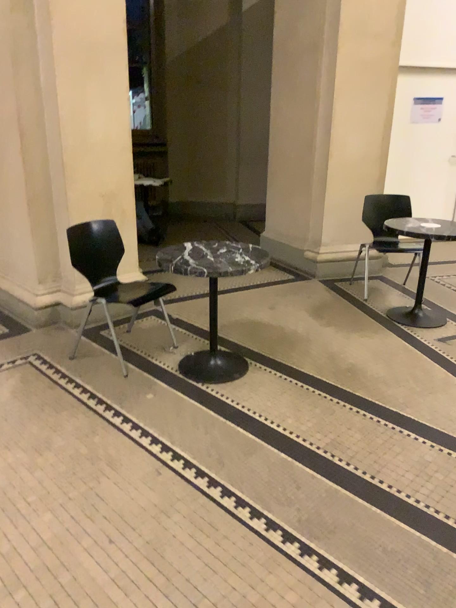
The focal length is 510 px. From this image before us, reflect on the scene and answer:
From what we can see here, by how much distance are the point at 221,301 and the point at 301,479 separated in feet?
6.95

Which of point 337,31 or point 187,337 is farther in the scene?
point 337,31

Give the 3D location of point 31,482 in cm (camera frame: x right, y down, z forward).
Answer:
(-81, 77, 210)

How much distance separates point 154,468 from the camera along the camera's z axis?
2.19 meters

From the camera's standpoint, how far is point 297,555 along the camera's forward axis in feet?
5.75

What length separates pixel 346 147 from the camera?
4609 mm

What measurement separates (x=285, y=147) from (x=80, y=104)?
2.24 metres

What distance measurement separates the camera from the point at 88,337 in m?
3.44

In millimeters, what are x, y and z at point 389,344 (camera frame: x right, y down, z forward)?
(1093, 316, 3396)

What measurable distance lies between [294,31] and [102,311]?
3.12 meters

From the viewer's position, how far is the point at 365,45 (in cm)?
436

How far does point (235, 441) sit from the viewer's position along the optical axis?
2369 millimetres

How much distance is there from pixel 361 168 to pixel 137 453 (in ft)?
11.8

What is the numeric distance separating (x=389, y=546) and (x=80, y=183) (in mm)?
2867

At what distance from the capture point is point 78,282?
373cm

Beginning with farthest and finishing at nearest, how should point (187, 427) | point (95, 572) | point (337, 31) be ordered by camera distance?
point (337, 31) → point (187, 427) → point (95, 572)

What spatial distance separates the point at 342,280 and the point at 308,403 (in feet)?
7.25

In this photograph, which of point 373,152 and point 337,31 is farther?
point 373,152

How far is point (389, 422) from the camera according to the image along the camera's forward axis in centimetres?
253

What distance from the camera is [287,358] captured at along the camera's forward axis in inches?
126

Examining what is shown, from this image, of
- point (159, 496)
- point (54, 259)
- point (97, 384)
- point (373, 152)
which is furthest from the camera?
point (373, 152)

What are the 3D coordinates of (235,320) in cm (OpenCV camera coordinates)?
(6, 17, 374)

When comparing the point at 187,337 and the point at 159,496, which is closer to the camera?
the point at 159,496
